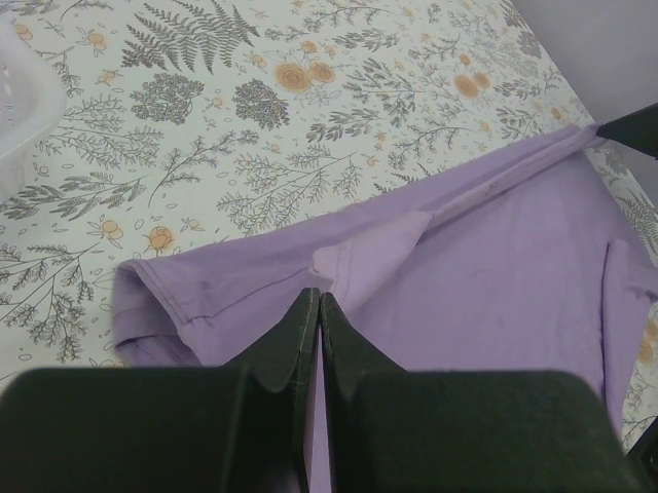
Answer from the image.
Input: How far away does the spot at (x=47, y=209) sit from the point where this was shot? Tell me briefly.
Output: Depth: 303 mm.
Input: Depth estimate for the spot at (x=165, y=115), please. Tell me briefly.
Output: Close to 369 mm.
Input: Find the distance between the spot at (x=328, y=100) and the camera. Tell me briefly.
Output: Its depth is about 452 mm.
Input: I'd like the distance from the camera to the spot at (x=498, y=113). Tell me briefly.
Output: Approximately 563 mm.
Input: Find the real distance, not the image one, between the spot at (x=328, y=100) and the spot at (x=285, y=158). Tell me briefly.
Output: That's roughly 103 mm.
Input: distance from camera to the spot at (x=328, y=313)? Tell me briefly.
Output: 115 mm from the camera.
